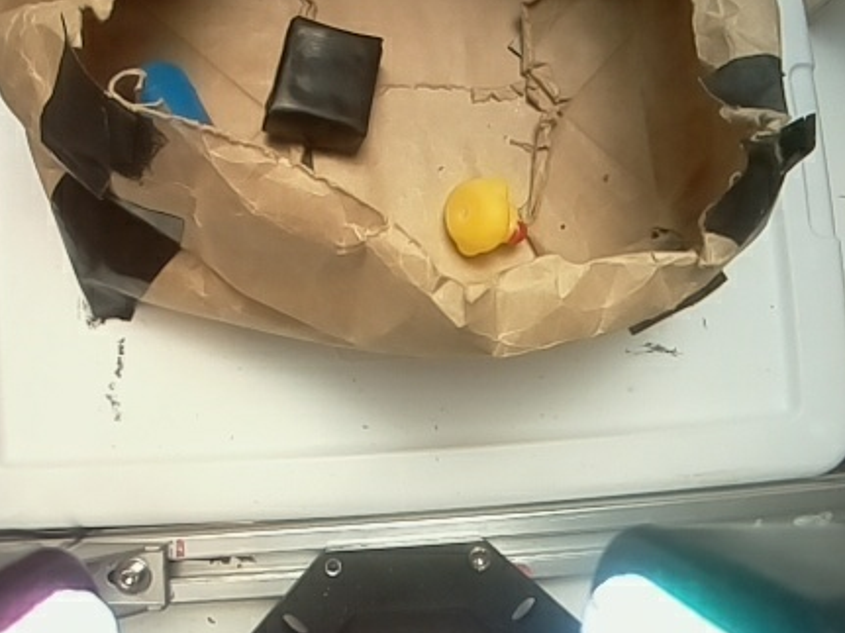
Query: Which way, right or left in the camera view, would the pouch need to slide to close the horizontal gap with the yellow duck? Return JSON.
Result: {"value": "right"}
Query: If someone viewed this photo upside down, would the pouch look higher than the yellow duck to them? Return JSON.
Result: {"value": "no"}
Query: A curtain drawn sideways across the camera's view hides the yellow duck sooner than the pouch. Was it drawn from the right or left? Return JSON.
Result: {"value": "right"}
